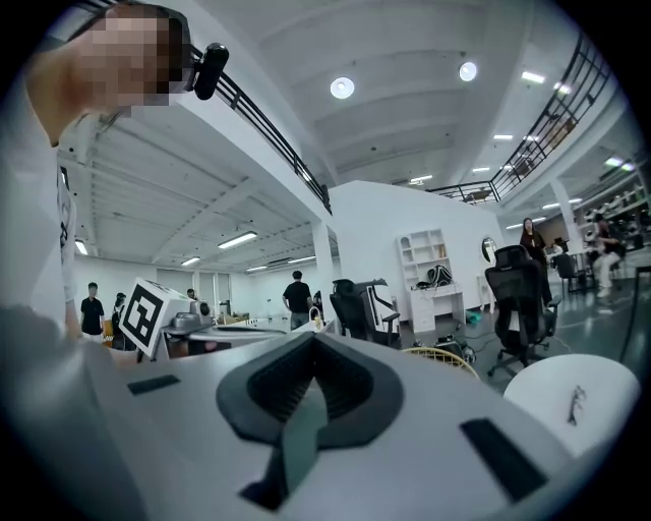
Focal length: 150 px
true distance the point at x=425, y=315 to the point at x=410, y=297:
0.43 meters
true distance the point at x=376, y=153 to the point at x=212, y=166:
5.99 meters
true distance the point at x=216, y=223 to the point at x=229, y=235:
0.67 meters
measured depth of the point at x=216, y=223:
2.63 meters
